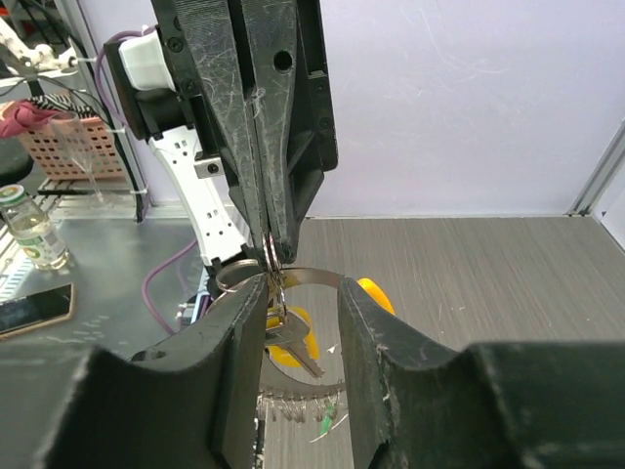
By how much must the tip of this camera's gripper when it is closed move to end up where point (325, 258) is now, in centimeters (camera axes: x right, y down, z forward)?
(3.9, 2.1, 61.0)

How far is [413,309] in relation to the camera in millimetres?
670

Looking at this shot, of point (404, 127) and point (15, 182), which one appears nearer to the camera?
point (404, 127)

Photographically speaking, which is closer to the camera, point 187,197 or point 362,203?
point 187,197

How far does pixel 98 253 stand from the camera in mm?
770

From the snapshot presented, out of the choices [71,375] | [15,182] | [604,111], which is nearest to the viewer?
[71,375]

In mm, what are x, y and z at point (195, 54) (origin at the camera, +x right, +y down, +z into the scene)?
(-45, -74, 153)

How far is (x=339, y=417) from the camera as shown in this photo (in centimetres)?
53.3

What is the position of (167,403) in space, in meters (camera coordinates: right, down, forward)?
(-0.018, 0.021, 0.049)

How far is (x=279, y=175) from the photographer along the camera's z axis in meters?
0.149

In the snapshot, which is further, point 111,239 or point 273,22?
point 111,239

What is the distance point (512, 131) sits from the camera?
771 mm

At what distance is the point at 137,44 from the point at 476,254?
0.677 metres

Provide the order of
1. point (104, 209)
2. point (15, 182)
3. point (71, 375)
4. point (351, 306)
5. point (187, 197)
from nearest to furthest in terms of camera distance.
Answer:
point (71, 375) → point (351, 306) → point (187, 197) → point (104, 209) → point (15, 182)

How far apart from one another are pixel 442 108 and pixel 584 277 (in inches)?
16.49

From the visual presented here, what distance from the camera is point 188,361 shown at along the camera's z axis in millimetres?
68

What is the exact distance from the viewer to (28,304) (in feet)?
2.176

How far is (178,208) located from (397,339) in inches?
32.99

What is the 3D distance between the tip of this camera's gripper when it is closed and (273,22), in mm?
104

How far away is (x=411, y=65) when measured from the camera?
0.685m

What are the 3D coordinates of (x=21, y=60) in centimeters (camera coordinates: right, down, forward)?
(-80.0, -50.1, 106.5)

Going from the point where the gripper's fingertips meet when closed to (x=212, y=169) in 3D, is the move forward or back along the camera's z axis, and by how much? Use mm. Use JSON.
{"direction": "forward", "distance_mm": 66}

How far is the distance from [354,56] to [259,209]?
0.618 m

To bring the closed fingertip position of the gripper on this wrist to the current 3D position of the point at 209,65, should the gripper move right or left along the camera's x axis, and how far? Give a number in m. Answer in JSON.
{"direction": "left", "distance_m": 0.037}

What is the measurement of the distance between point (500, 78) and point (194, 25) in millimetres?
710

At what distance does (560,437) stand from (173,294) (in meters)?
0.719

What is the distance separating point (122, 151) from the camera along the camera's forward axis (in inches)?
30.40
